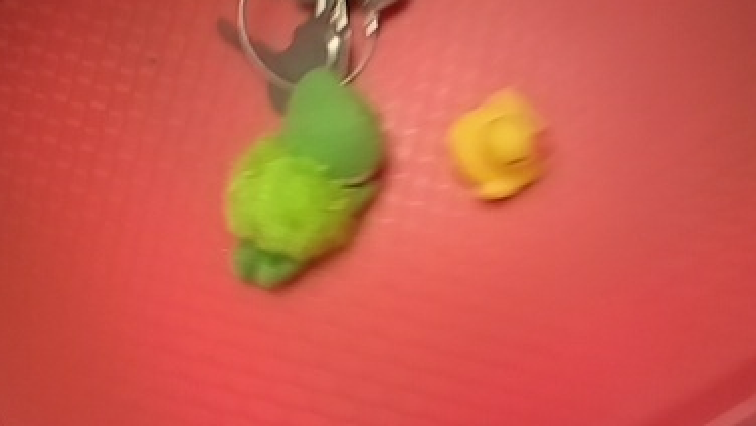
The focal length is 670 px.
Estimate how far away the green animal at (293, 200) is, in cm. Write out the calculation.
Real span ≈ 7.3 cm
Opposite edges: (237, 274), (367, 105)
Span in the image = √((367 − 237)² + (274 − 105)²) = 213 px
Depth = focal length × real span / span in the image = 670 × 7.3 / 213 = 23.0 cm
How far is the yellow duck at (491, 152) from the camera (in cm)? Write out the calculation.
Real span ≈ 3.1 cm
Opposite edges: (460, 173), (539, 121)
Span in the image = √((539 − 460)² + (173 − 121)²) = 95 px
Depth = focal length × real span / span in the image = 670 × 3.1 / 95 = 21.9 cm
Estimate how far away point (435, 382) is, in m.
0.24
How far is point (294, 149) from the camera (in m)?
0.21
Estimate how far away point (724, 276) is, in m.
0.23
